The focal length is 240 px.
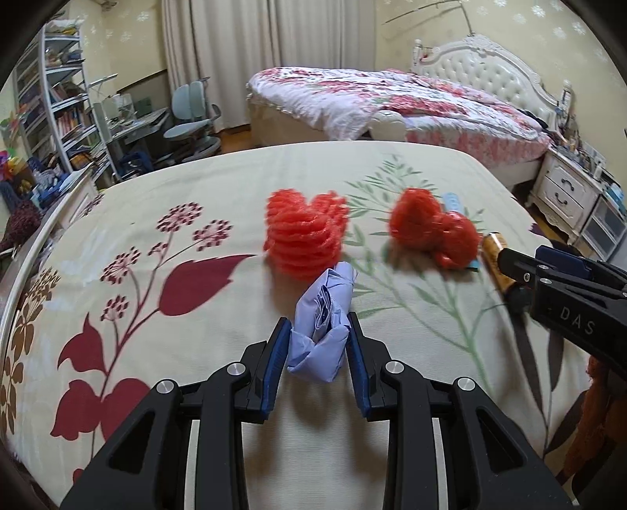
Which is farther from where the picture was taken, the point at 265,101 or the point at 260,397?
the point at 265,101

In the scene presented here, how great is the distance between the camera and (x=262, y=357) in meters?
0.084

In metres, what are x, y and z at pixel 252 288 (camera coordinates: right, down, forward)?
(-0.044, 0.017, 0.163)

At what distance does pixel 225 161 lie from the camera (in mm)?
322

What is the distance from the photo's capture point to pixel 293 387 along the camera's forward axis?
0.386ft

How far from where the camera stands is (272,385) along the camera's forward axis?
0.077 m

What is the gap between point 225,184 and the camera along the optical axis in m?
0.270

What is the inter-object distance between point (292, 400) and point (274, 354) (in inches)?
1.80

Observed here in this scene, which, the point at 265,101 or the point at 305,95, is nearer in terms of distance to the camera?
the point at 305,95

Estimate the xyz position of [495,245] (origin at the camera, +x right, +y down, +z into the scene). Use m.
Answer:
(0.148, -0.015, 0.156)

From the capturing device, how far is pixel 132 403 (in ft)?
0.337

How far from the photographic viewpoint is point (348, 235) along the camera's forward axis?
0.636 feet

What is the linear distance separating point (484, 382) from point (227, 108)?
292.0 cm

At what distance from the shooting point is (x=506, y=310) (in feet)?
0.452

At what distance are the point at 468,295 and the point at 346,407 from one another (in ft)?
0.379

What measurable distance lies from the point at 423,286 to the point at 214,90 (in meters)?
2.807

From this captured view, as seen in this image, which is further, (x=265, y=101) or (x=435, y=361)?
(x=265, y=101)

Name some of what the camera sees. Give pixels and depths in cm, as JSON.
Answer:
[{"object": "blue wad", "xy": [323, 326], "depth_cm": 10.1}]
